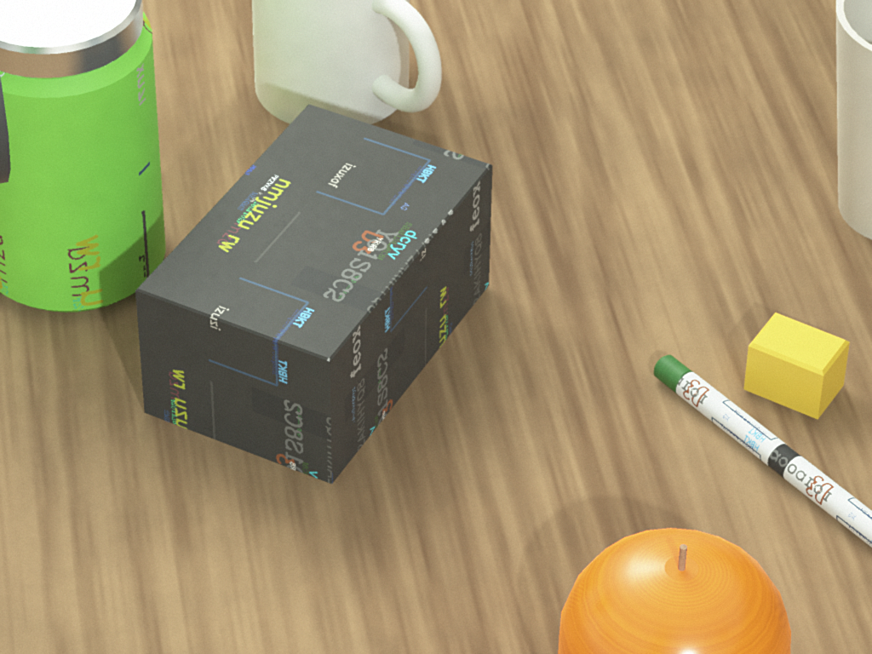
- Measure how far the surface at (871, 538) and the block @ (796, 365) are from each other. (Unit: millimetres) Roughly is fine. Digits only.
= 81
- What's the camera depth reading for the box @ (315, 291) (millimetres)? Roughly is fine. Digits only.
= 1102
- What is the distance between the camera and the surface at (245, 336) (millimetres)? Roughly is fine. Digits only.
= 1089
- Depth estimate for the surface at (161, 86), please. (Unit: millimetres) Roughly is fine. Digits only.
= 1303
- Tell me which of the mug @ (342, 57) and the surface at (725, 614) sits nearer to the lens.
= surface at (725, 614)
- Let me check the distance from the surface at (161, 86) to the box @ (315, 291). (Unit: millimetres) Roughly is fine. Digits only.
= 233
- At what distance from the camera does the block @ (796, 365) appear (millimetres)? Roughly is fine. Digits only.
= 1134
